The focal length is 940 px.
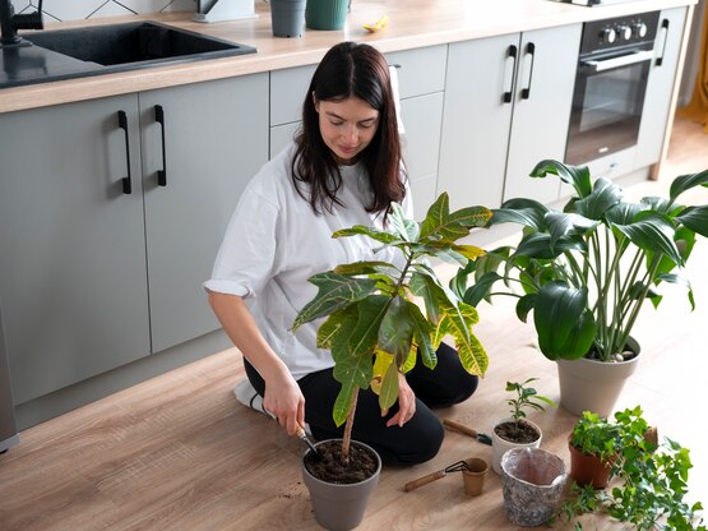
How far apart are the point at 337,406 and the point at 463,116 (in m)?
1.76

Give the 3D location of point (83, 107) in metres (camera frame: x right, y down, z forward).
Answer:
(-0.62, -0.36, 2.16)

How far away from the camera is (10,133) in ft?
6.74

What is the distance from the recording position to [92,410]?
245 cm

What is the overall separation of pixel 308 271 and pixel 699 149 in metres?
3.34

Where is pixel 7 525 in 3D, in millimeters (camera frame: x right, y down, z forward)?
(-742, 555, 2015)

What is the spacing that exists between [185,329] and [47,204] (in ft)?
1.93

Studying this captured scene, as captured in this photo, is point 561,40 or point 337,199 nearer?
point 337,199

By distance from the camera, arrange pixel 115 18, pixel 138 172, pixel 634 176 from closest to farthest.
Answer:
pixel 138 172
pixel 115 18
pixel 634 176

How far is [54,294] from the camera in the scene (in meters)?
2.26

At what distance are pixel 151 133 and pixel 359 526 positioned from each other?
1.06 m

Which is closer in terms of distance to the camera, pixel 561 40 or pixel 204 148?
pixel 204 148

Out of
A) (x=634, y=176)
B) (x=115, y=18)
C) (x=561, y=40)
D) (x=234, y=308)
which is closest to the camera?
(x=234, y=308)

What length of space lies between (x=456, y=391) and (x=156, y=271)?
0.84 metres

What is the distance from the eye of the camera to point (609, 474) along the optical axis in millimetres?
2189

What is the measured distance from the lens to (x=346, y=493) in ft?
6.29

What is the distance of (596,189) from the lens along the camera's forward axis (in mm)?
2353

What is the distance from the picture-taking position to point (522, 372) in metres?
2.73

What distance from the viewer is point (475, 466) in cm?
217

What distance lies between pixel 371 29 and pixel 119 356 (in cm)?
127

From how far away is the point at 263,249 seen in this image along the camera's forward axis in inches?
80.3

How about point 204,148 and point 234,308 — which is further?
point 204,148

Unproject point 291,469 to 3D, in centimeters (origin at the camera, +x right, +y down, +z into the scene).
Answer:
(-15, 48, 224)
